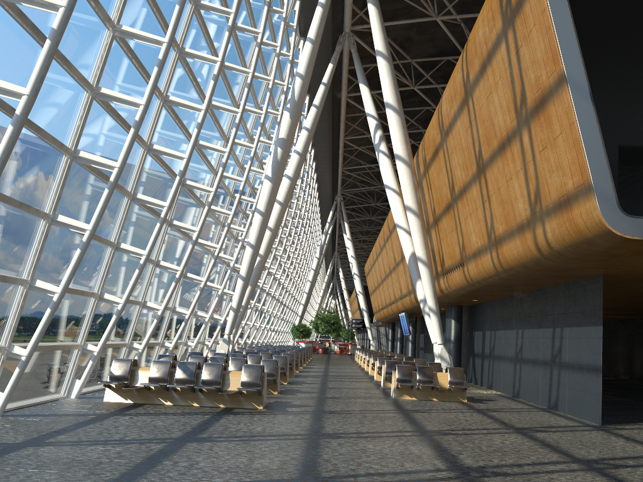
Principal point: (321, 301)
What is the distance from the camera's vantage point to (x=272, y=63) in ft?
66.6

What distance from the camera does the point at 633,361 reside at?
29358 mm

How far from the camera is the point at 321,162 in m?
39.9

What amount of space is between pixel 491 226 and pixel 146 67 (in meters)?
7.91

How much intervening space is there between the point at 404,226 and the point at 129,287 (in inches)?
474

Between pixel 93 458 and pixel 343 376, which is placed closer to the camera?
pixel 93 458

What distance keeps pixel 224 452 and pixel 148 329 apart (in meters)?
9.48

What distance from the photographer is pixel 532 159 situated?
30.9ft

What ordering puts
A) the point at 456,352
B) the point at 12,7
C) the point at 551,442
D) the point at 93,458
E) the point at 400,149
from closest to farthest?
the point at 93,458, the point at 12,7, the point at 551,442, the point at 400,149, the point at 456,352

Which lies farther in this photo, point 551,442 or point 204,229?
point 204,229

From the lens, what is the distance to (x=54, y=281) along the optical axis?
987cm

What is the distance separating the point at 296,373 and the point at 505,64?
591 inches

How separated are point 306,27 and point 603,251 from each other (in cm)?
1800

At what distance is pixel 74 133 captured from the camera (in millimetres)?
9089

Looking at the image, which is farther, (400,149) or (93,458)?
(400,149)

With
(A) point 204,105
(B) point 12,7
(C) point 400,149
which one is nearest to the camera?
(B) point 12,7

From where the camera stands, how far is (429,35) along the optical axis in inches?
1128

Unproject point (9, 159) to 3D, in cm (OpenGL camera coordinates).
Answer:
(-435, 198, -773)

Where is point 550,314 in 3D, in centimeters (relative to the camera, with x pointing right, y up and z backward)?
(573, -33, -1385)

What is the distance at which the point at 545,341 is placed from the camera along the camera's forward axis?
1406 cm

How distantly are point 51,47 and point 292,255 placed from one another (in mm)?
29751

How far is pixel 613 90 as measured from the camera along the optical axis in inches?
542

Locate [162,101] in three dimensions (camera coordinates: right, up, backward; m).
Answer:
(-3.42, 4.29, -11.89)
